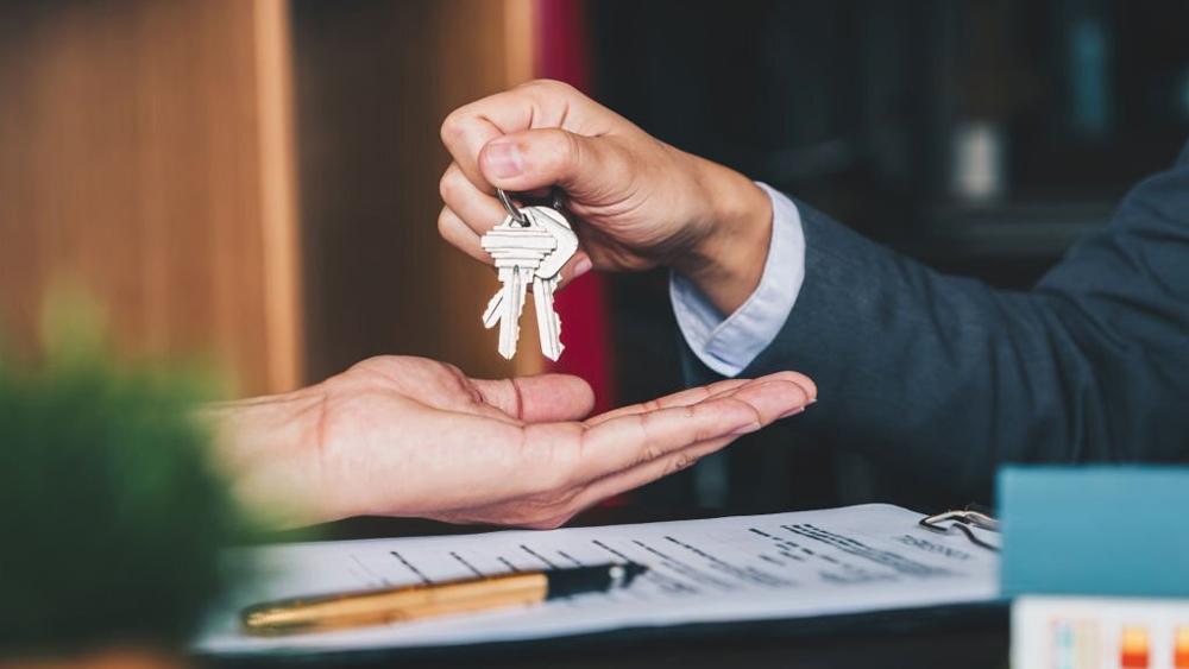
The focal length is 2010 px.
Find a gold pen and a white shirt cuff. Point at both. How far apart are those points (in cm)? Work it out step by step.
Gold pen: at (433, 598), depth ≈ 59.7 cm
White shirt cuff: at (757, 308), depth ≈ 90.7 cm
Offset in the image plane ≈ 15.2 cm
Depth offset = 90.7 − 59.7 = 31.0 cm
Distance = √(offset in the image plane² + depth offset²) = √(15.2² + 31.0²) = 34.5 cm
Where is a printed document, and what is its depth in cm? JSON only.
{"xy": [653, 599], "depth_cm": 60.9}
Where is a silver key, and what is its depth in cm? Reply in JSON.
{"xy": [551, 278], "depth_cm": 77.6}
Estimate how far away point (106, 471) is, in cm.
51.4
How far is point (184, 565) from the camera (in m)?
0.523
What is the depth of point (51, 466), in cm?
51.1
